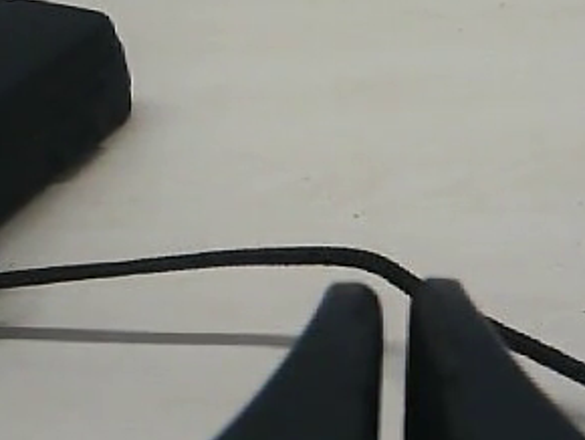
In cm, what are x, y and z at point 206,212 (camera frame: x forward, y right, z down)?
(44.5, -3.8, -0.3)

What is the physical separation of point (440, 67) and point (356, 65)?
0.149 feet

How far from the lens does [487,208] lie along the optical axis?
1.383 ft

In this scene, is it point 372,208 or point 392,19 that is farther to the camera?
point 392,19

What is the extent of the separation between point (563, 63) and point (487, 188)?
109 millimetres

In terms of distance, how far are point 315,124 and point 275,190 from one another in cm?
5.3

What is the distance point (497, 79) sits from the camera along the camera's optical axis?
19.52 inches

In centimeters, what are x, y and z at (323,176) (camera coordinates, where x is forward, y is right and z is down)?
(45.4, 1.4, -2.0)

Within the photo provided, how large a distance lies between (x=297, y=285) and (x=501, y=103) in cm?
15.2

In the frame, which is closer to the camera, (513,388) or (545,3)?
(513,388)

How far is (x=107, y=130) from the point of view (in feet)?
1.608

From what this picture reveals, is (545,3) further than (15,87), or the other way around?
(545,3)

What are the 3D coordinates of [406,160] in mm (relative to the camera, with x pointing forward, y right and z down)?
(455, 52, -27)

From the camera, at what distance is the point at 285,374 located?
0.093 metres

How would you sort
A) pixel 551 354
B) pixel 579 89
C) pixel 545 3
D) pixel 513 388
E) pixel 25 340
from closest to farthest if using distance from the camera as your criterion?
pixel 513 388
pixel 551 354
pixel 25 340
pixel 579 89
pixel 545 3

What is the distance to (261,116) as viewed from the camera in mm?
498

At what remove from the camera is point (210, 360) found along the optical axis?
14.89 inches

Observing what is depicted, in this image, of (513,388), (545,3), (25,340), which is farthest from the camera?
(545,3)

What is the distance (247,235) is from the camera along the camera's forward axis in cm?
43.0

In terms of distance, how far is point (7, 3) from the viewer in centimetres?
49.1

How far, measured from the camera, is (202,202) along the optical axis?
0.450 meters

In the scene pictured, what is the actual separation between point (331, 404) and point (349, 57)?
0.457 meters

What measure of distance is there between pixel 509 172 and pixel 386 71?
10.7 centimetres
